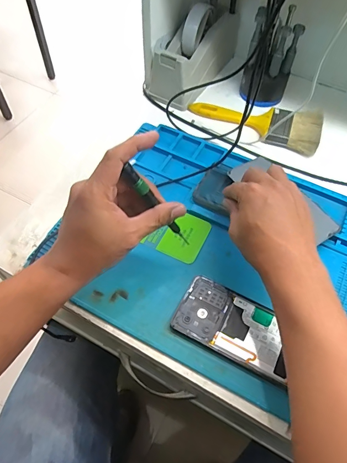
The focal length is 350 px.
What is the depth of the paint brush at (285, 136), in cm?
58.2
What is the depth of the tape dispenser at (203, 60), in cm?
60.3
